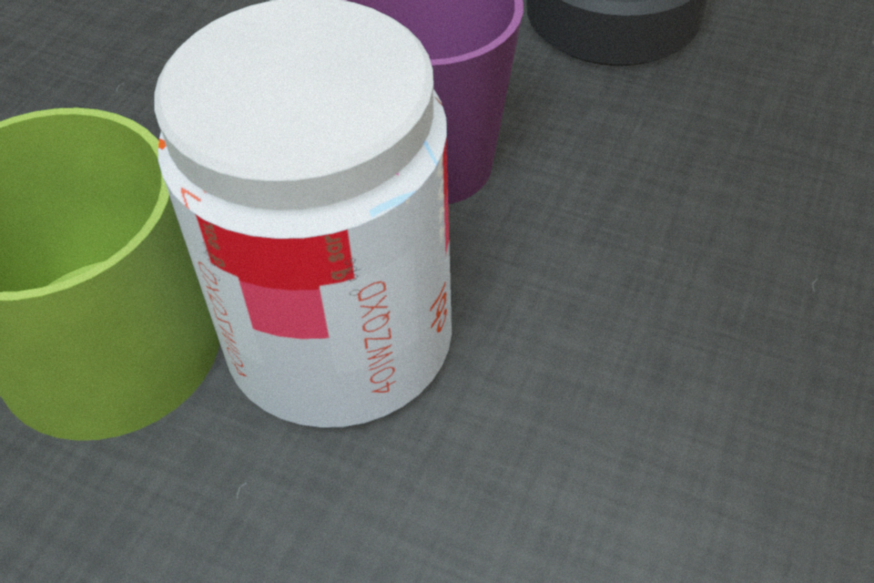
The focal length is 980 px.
Q: How far is the surface at (242, 58) from me, looking through this camera?
A: It's about 277 mm away.
Q: Tell me how far into the scene the jar @ (313, 204) sits, measured from the camera.
A: 257 mm from the camera.
Q: Tell me: the surface at (437, 257) or the surface at (207, 125), which is nearer the camera?
A: The surface at (207, 125) is closest.
